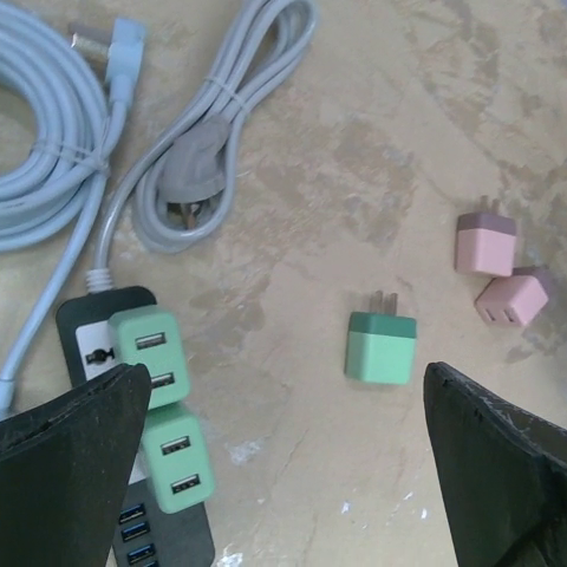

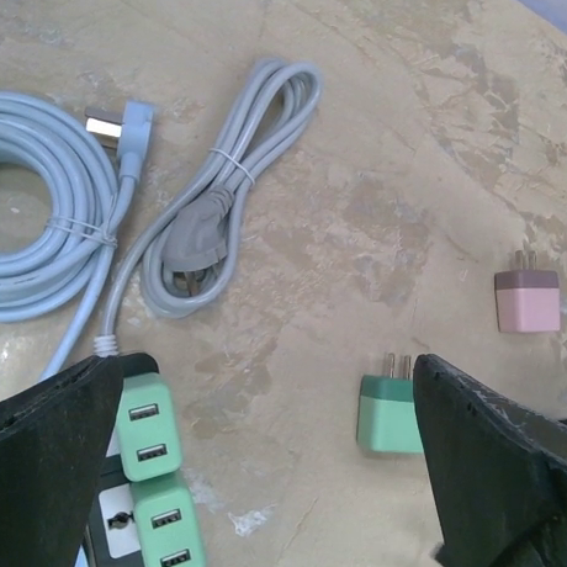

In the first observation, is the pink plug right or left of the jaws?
right
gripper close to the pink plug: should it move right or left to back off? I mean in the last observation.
left
